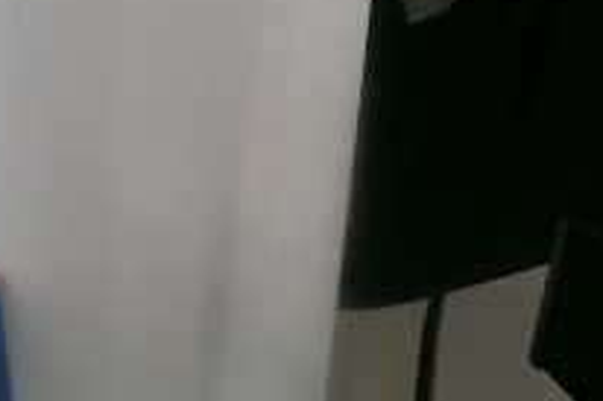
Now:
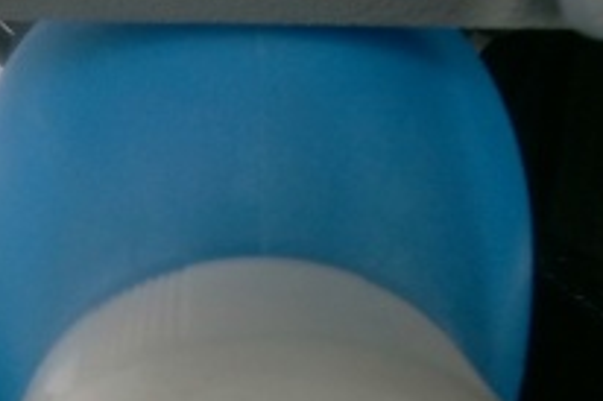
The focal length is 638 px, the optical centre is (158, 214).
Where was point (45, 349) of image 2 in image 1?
out of view
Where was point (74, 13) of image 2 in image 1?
out of view
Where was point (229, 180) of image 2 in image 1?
out of view
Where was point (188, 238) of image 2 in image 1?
out of view
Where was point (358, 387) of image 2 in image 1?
out of view
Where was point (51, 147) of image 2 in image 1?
out of view
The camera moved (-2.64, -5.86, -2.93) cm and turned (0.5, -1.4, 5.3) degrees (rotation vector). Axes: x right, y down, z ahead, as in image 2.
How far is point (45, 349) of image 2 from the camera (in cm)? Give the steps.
Match in image 1: out of view, so can't triangulate
Depth by eye ≈ 6.9 cm
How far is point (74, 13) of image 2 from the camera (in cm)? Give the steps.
Match in image 1: out of view, so can't triangulate
Depth by eye ≈ 6.3 cm
